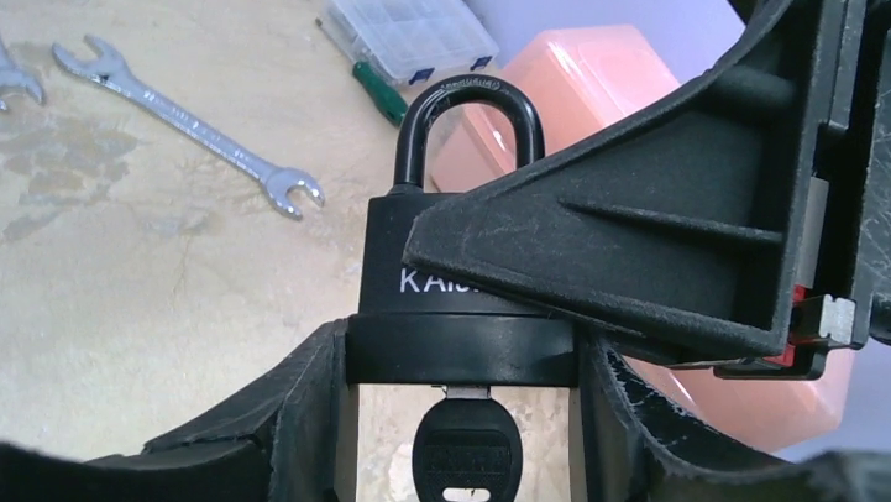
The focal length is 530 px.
Starting a slow downward pan at the top of the picture, which would a viewer see before the other: the padlock at pixel (438,334) or the shackle at pixel (462,89)?
The shackle.
With a gradient filter shading the lower part of the frame, which of the padlock at pixel (438,334) or the shackle at pixel (462,89) receives heavier shading?
The padlock.
